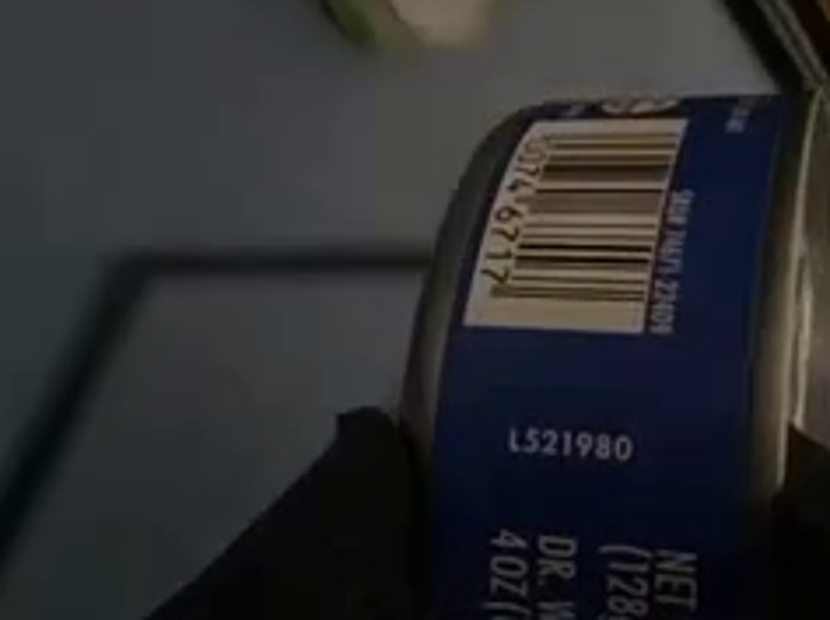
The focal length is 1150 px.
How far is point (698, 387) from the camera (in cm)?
8.7
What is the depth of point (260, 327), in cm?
39.9
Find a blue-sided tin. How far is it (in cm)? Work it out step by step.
Location: (621, 369)
Edge pixels: (432, 473), (775, 487)
Apparent span = √((775 - 432)² + (487 - 473)²) = 343 px
True span ≈ 2.7 cm
Depth = focal length × true span / apparent span = 1150 × 2.7 / 343 = 9.1 cm
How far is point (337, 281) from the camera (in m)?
0.426
